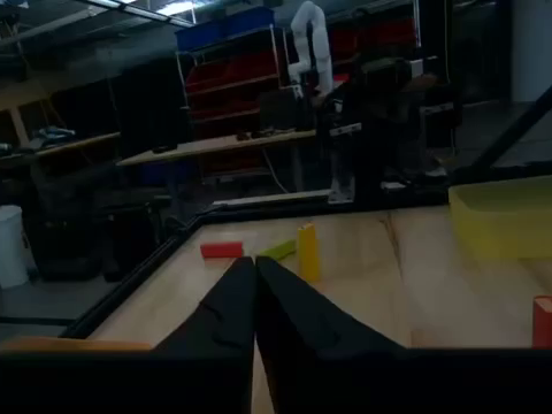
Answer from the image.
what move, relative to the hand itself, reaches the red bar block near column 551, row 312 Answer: The red bar block near column 551, row 312 is 21.4 cm right, 9.7 cm down and 11.9 cm forward.
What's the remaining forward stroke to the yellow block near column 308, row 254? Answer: Approx. 35.5 cm.
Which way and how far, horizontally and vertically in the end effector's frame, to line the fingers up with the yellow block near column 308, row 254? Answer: In the gripper's own frame, pointing the fingers straight at the yellow block near column 308, row 254 calls for a shift of 10.0 cm right and 17.2 cm down.
